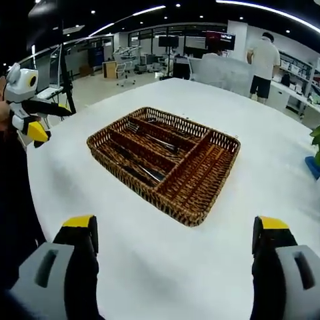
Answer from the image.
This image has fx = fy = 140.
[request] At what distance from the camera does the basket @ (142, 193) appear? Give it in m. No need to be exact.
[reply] around 0.28 m
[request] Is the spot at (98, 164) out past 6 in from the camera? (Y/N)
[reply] Y
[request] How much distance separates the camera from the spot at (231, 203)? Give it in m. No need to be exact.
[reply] around 0.27 m
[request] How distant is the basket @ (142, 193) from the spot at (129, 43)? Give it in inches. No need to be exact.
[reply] around 264 in
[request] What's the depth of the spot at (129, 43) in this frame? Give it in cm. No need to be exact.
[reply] around 444 cm
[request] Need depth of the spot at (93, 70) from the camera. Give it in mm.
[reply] around 4832 mm
